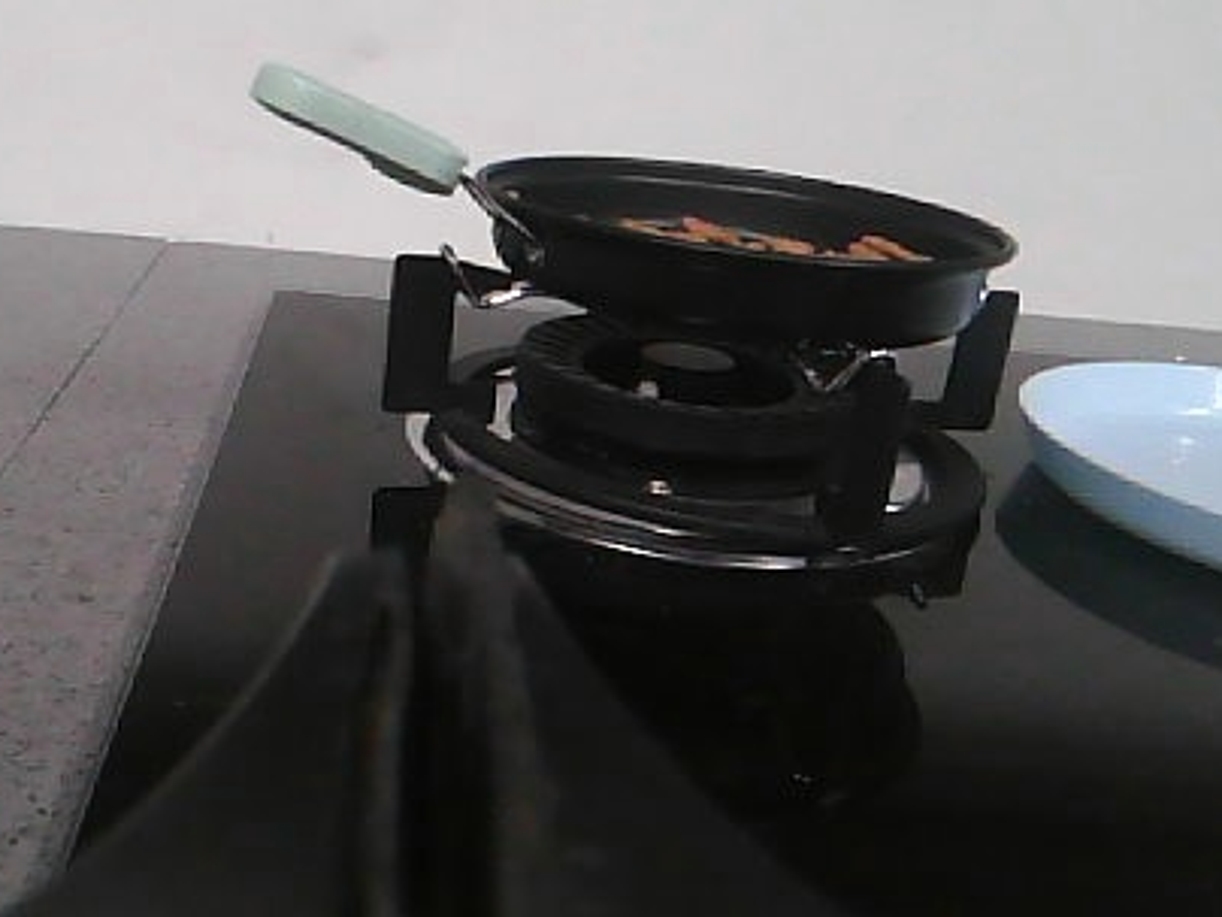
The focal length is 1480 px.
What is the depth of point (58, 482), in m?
0.435
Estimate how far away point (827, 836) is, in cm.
29.3
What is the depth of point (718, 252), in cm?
38.7
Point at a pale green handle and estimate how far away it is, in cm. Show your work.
Position in the image: (400, 146)
Edges: (255, 77), (461, 180)
Size in pixels = sqrt((461 - 255)**2 + (180 - 77)**2) = 230 px
True size ~ 6.3 cm
Distance from the camera = focal length * true size / size in pixels = 1480 * 6.3 / 230 = 40.5 cm
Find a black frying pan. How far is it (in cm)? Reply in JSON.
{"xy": [676, 279], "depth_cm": 39.5}
